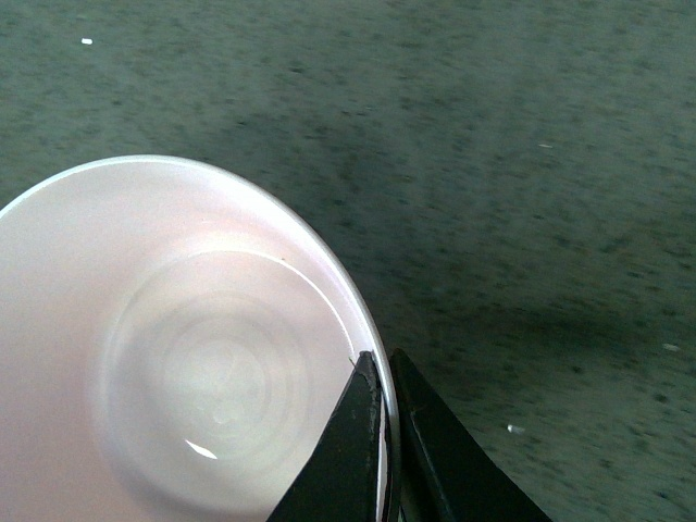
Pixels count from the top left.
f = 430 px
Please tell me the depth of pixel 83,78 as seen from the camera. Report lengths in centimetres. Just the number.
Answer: 20.2
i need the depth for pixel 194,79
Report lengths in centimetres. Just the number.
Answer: 18.5
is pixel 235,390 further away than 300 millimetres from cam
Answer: No
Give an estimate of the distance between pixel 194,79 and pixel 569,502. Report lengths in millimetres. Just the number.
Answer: 208
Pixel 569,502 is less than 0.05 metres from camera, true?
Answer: No
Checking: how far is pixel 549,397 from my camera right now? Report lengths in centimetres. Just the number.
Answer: 13.2
